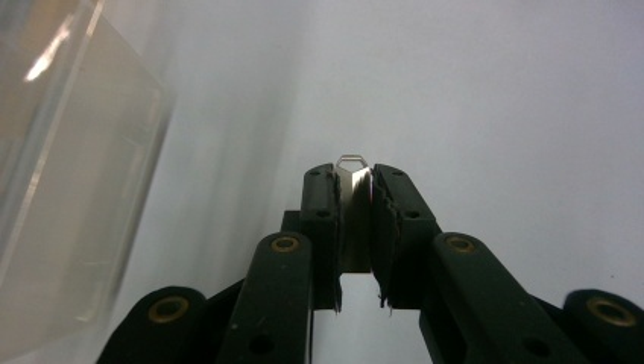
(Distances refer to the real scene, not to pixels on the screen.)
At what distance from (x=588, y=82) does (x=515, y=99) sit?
0.043 metres

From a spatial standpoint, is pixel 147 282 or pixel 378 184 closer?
pixel 378 184

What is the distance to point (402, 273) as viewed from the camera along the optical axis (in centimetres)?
7.6

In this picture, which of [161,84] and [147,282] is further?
[161,84]

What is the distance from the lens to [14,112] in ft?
0.534

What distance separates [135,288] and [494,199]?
0.188 metres

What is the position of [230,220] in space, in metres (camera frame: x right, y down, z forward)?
(-0.047, 0.020, 0.170)

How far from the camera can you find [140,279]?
16.5 centimetres

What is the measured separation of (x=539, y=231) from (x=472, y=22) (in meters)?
0.123

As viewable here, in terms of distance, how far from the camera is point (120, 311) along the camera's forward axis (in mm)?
162

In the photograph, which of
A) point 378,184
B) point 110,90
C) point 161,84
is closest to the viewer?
point 378,184

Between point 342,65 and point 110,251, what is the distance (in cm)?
15.8

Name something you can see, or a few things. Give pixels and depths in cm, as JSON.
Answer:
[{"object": "small metal clip", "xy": [353, 178], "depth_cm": 9.4}]

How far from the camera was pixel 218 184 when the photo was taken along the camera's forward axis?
6.85 inches

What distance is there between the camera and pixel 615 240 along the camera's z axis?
16.5cm

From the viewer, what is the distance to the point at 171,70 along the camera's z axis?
18.8 centimetres

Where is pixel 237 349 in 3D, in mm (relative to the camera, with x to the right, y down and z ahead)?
(-12, 24, 47)

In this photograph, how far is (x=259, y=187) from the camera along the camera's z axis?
0.568 ft
